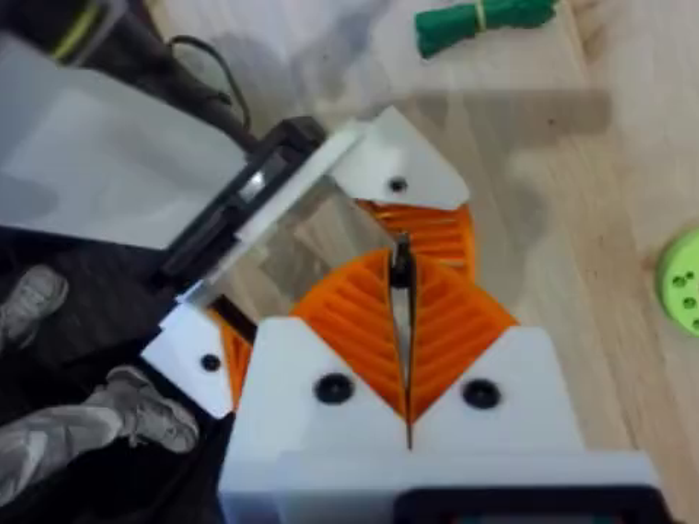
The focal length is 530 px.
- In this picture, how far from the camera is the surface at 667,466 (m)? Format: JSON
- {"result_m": 0.439}
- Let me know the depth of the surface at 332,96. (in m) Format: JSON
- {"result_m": 0.402}
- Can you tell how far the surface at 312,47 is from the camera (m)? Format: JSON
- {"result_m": 0.395}
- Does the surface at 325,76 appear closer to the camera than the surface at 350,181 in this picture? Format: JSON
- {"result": false}
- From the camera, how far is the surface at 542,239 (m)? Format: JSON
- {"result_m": 0.405}
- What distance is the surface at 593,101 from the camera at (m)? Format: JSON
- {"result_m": 0.372}
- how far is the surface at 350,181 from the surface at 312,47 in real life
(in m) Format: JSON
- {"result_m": 0.204}
